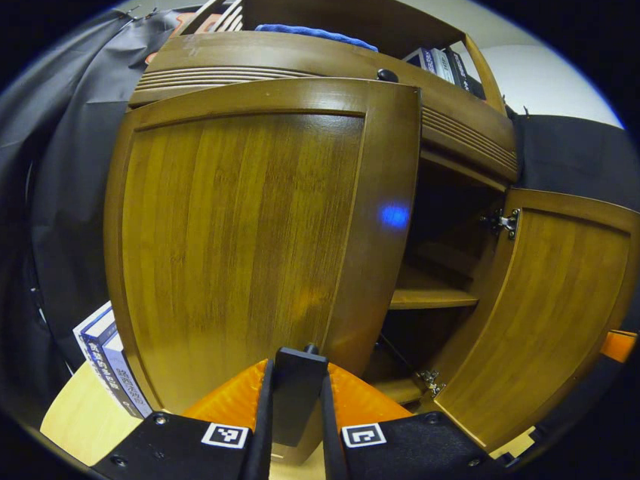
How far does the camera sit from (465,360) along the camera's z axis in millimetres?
320

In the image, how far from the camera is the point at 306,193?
0.454ft

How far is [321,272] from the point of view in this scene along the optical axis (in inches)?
5.69

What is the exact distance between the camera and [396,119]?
11.9 cm

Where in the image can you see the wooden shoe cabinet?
(297, 61)

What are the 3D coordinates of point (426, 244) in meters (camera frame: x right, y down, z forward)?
(0.237, 0.010, 0.502)

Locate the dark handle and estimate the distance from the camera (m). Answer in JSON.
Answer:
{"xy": [297, 378], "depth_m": 0.115}

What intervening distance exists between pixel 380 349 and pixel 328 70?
27.22 inches

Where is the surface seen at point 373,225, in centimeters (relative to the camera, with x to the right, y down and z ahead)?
(3.1, -1.0, 13.4)

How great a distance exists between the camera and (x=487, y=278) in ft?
1.056

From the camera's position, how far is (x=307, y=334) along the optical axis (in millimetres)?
153

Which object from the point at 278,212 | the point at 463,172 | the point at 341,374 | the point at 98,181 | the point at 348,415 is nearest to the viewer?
the point at 348,415

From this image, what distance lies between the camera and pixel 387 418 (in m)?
0.070

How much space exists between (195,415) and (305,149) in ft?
0.538

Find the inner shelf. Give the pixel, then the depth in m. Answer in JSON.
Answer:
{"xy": [429, 299], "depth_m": 0.321}

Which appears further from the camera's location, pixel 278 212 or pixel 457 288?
pixel 457 288

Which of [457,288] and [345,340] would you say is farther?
[457,288]

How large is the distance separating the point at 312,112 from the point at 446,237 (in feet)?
1.366

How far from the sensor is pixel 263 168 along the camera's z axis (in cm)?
13.9

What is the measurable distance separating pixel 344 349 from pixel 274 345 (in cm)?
5.1
